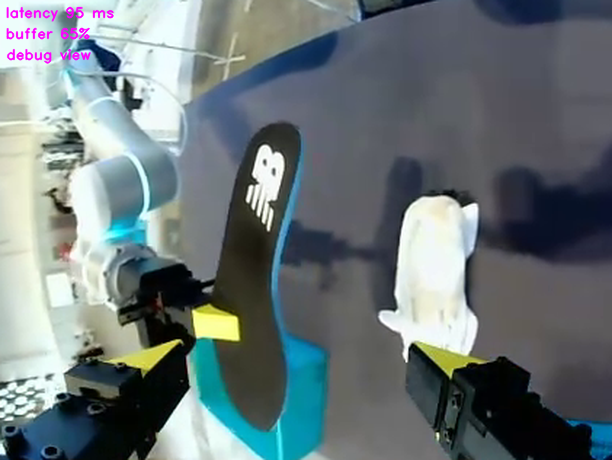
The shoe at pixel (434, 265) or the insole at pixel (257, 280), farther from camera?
I think the shoe.
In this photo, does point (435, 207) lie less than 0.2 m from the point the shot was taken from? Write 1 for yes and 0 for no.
0
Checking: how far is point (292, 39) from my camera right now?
Roughly 1.602 m.
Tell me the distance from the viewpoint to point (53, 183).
About 5.099 m.
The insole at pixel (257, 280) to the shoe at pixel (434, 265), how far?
Around 0.239 m.
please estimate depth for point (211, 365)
Looks like 0.813 m.
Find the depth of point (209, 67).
It's about 2.242 m away.
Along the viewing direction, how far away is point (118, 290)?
Its depth is about 0.318 m.
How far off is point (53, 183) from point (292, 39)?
It comes to 6.572 m.
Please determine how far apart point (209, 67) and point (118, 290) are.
About 2.469 m apart.
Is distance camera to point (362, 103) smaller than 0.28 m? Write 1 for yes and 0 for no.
0
